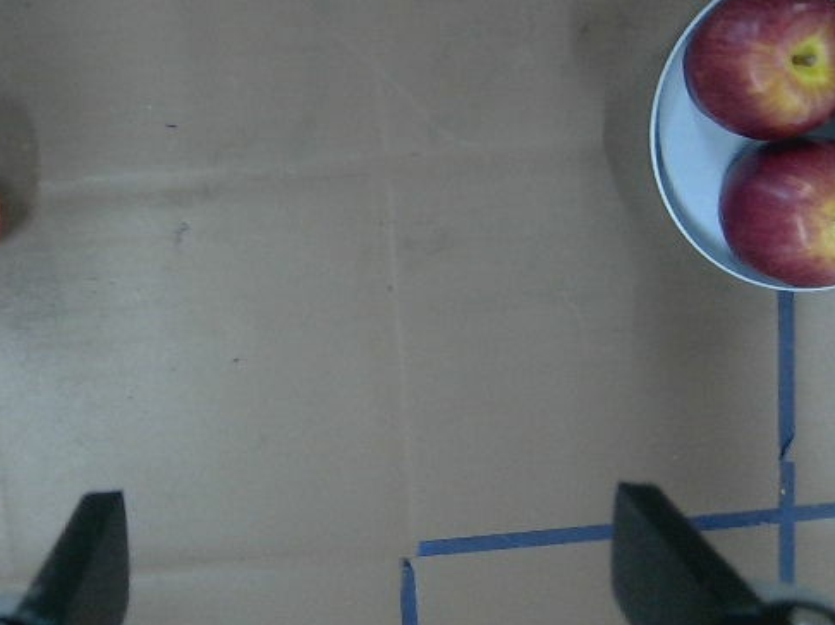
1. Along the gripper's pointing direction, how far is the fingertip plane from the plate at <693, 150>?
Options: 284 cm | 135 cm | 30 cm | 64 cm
30 cm
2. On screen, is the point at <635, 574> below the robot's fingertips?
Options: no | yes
yes
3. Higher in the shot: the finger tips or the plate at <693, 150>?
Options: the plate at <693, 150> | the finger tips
the plate at <693, 150>
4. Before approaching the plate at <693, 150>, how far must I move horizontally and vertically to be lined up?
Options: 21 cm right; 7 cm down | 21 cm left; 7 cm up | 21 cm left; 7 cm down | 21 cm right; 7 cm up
21 cm right; 7 cm up
